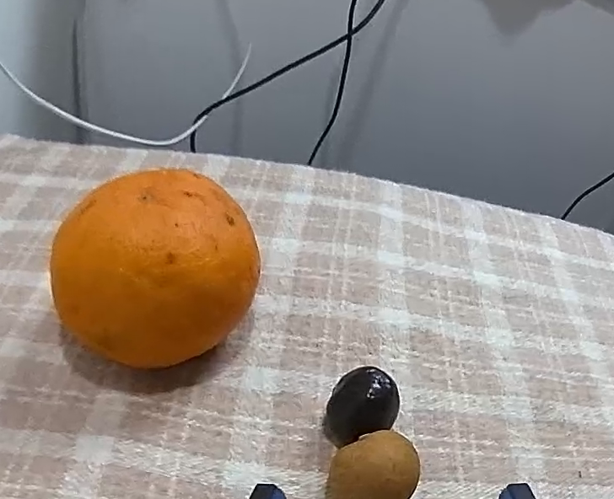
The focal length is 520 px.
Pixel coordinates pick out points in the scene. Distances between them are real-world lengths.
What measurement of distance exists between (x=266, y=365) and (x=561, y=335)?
0.135m

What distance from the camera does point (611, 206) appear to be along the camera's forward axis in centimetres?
46.5

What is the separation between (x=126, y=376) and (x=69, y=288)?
0.128 feet

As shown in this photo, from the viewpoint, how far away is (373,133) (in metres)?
0.454

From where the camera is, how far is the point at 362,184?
0.940 ft

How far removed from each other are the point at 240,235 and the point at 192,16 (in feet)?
1.015

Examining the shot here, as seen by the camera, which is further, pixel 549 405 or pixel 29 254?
pixel 29 254

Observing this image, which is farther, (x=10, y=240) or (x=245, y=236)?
(x=10, y=240)

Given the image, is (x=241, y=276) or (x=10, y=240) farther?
(x=10, y=240)

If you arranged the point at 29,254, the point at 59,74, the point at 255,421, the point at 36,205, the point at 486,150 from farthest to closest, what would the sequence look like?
the point at 486,150 → the point at 59,74 → the point at 36,205 → the point at 29,254 → the point at 255,421

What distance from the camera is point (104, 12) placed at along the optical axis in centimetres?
39.5

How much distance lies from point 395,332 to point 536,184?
333 millimetres

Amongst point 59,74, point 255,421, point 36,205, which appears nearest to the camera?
point 255,421

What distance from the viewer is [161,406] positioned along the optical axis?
0.525 ft

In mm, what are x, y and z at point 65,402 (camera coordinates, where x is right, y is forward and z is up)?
(-82, 155, -46)

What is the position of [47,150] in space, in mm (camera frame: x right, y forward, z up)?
(-157, 284, 66)

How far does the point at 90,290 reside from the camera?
0.474ft

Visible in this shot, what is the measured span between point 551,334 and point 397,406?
101 millimetres

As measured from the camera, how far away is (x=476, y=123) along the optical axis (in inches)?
17.16

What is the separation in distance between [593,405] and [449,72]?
315 millimetres

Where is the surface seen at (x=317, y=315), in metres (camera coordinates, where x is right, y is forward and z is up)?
(0.004, 0.202, -0.026)

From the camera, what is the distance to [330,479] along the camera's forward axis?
5.30 inches

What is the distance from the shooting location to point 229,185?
10.68 inches
